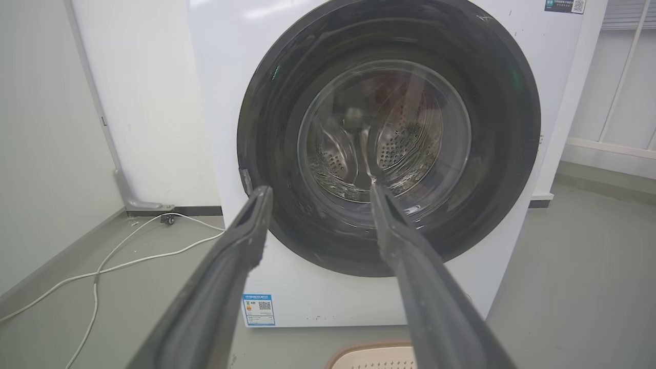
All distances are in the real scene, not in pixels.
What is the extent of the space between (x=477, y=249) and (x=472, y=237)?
0.090 m

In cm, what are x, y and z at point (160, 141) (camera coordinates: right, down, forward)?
(-69.1, -15.5, 104.1)

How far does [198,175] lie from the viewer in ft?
3.633

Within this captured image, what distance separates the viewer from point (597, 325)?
620 mm

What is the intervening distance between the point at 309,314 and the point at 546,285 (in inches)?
29.47

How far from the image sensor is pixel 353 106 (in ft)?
1.470

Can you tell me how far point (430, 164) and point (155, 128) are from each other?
106.0 centimetres

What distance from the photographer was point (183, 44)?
0.893 metres

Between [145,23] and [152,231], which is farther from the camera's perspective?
[152,231]

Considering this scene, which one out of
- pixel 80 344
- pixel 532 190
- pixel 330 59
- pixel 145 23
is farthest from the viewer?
pixel 145 23

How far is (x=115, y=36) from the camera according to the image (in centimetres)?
87.6

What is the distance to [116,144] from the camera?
104.2 centimetres

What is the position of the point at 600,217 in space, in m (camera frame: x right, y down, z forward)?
(1.261, 0.181, 1.080)

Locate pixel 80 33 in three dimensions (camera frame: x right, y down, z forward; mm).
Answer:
(-899, -534, 867)

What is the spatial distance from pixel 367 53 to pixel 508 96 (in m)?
0.224

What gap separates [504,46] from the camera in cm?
33.7

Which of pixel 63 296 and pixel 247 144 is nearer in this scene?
pixel 247 144

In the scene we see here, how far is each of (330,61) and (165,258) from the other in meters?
0.947

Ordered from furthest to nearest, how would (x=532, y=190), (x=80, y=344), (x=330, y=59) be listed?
(x=80, y=344) > (x=532, y=190) > (x=330, y=59)

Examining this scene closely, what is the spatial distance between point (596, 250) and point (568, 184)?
684 mm

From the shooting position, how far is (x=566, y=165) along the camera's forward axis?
4.574 ft

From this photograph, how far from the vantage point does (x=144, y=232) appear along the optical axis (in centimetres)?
107.7

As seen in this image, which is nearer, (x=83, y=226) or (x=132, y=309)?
(x=132, y=309)
